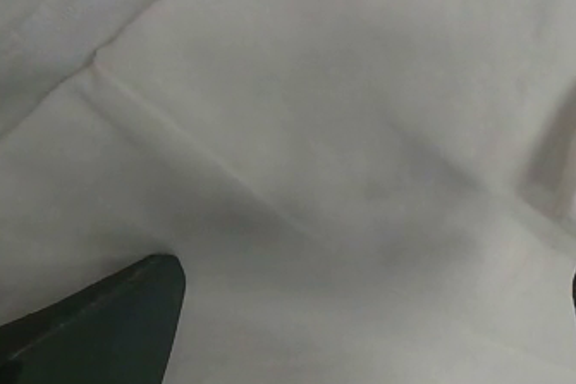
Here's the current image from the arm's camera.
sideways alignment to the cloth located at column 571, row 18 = 0.046 m to the right
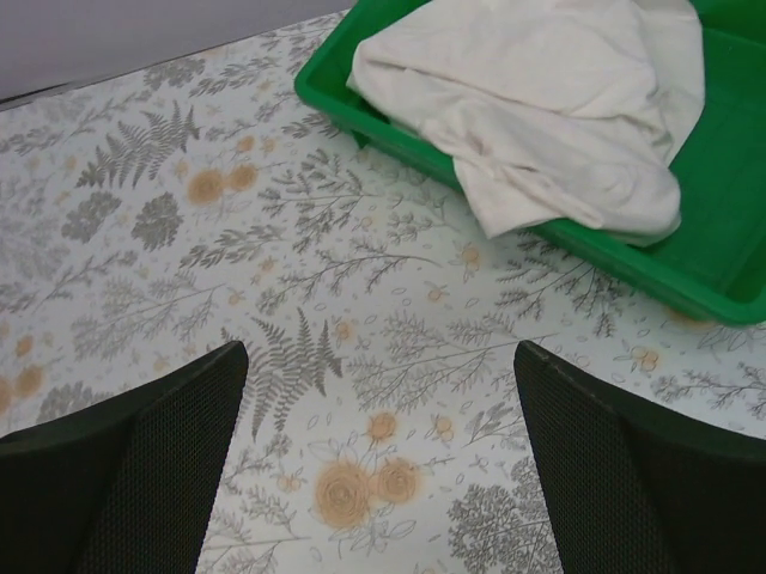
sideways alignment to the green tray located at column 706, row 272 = 0.222 m to the right
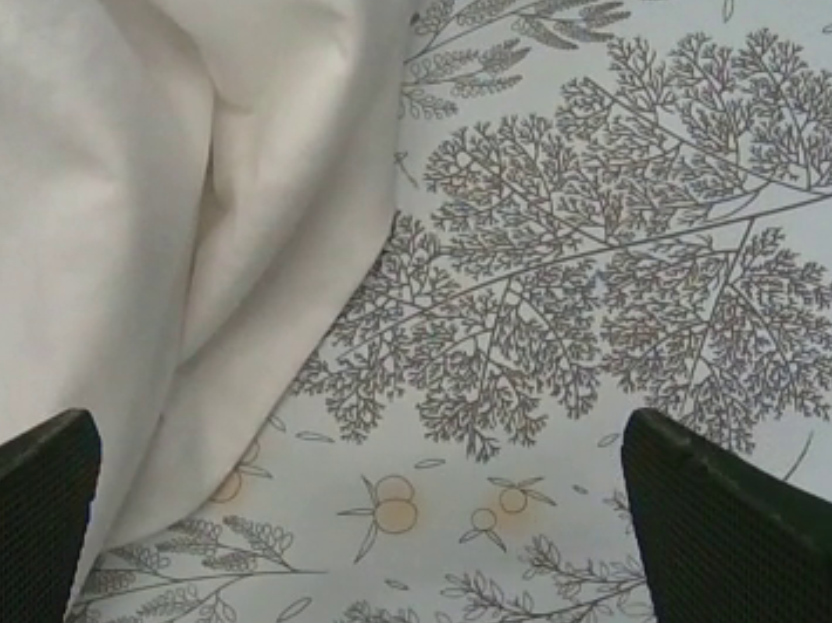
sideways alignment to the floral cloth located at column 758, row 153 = 0.099 m to the right
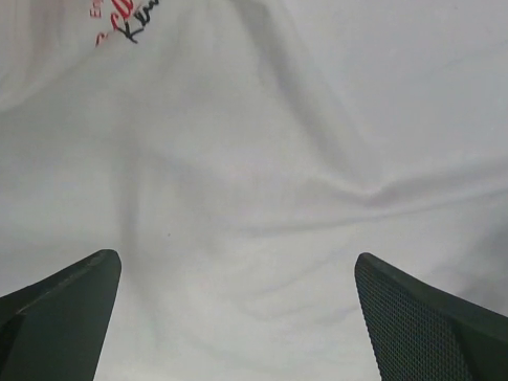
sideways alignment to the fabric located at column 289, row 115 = 0.029 m to the right
